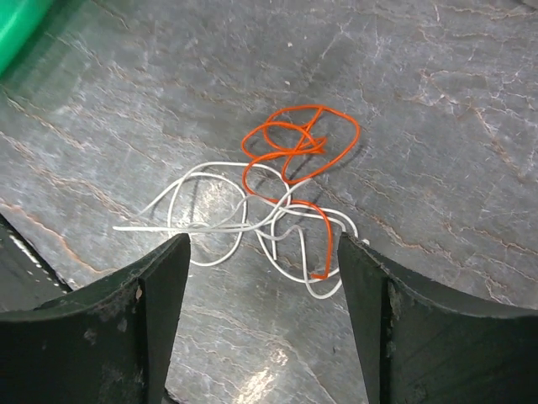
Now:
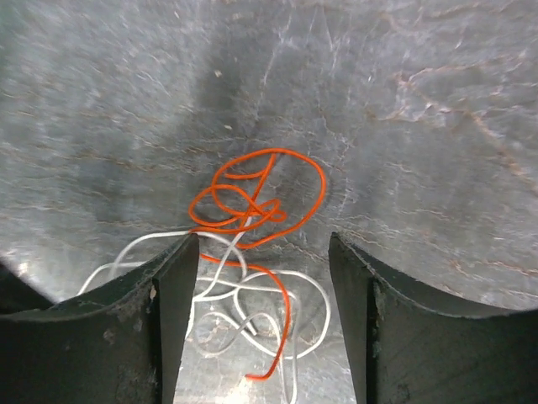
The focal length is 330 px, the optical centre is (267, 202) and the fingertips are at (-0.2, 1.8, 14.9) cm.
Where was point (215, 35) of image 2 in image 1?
[294, 19]
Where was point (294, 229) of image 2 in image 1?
[321, 170]
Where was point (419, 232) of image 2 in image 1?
[421, 193]
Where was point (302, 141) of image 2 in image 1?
[341, 104]
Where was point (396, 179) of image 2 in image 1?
[409, 146]
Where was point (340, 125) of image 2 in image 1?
[372, 98]
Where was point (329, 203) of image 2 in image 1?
[352, 155]
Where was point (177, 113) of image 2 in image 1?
[252, 65]
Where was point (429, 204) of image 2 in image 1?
[432, 171]
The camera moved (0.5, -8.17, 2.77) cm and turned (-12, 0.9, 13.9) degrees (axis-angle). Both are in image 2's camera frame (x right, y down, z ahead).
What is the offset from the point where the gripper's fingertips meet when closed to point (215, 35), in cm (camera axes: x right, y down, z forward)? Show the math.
Same point in image 1: (294, 19)
Lens distortion: small
With the camera's turn undone = (294, 19) rotated by (12, -0.9, -13.9) degrees = (232, -85)
Shift in y = -85 - 35 = -120 px
Pixels from centre = -85 - 202 = -287 px
Depth = (focal length · move down - pixels from centre · move ahead) / shift = (330 · (-8.17) - (-287) · 2.77) / (-120) = (-2696.1 - (-794.99)) / (-120) = -1901.11 / (-120) = 15.8 cm
Right of the camera = (x - centre x) · depth / focal length = (215 - 267) · 15.8 / 330 = -2.5 cm
Down from the camera = (y - centre y) · depth / focal length = (35 - 202) · 15.8 / 330 = -8.0 cm
Offset = (right, down, depth) - fingertips = (-2.5, -8.0, 15.8) - (-0.2, 1.8, 14.9) = (-2.3, -9.8, 0.9) cm
If I closed now, would that point be between the fingertips? no
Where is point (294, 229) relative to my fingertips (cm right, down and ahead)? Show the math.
Same point in image 1: (321, 170)
Lens distortion: small
With the camera's turn undone = (321, 170) rotated by (12, -0.9, -13.9) degrees = (300, 86)
Shift in y = 86 - 229 = -143 px
Pixels from centre = 86 - 202 = -116 px
Depth = (focal length · move down - pixels from centre · move ahead) / shift = (330 · (-8.17) - (-116) · 2.77) / (-143) = (-2696.1 - (-321.32)) / (-143) = -2374.78 / (-143) = 16.6 cm
Right of the camera = (x - centre x) · depth / focal length = (294 - 267) · 16.6 / 330 = 1.4 cm
Down from the camera = (y - centre y) · depth / focal length = (229 - 202) · 16.6 / 330 = 1.4 cm
Offset = (right, down, depth) - fingertips = (1.4, 1.4, 16.6) - (-0.2, 1.8, 14.9) = (1.6, -0.4, 1.7) cm
If I closed now, would that point be between the fingertips? maybe
